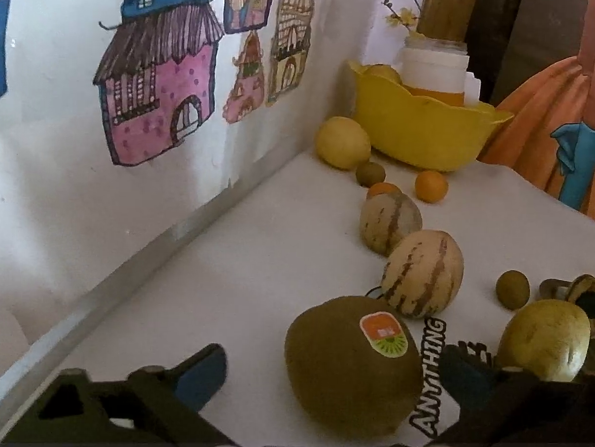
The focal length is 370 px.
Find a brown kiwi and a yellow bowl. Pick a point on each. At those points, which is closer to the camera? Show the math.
Brown kiwi: at (353, 367), depth ≈ 13.3 cm
Yellow bowl: at (422, 130), depth ≈ 38.0 cm
Comparison: 13.3 < 38.0
Answer: brown kiwi
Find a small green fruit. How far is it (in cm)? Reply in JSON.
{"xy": [512, 289], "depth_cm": 24.8}
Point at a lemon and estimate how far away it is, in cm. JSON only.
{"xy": [343, 143], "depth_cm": 36.2}
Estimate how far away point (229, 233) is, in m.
0.249
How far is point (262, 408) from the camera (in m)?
0.154
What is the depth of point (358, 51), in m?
0.452
